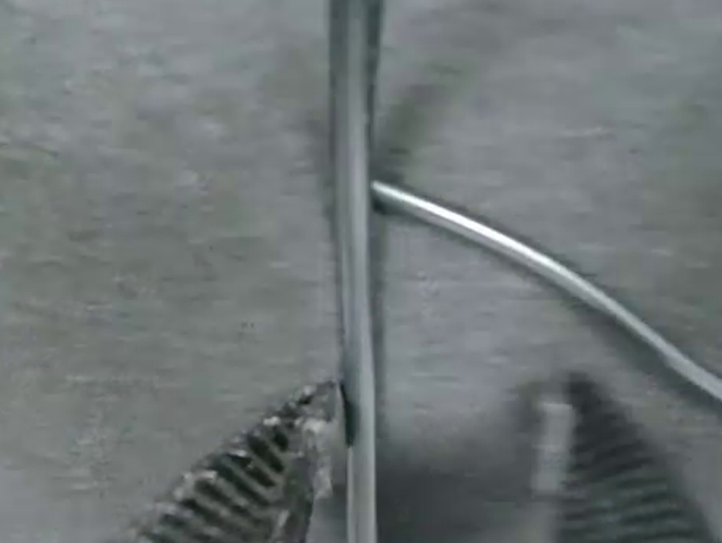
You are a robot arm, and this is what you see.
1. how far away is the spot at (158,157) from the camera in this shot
10.2 cm
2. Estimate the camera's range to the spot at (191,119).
9.8 cm
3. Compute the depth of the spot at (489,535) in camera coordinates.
13.0 cm
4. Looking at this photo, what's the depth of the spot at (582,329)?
10.6 cm
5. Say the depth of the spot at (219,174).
10.1 cm
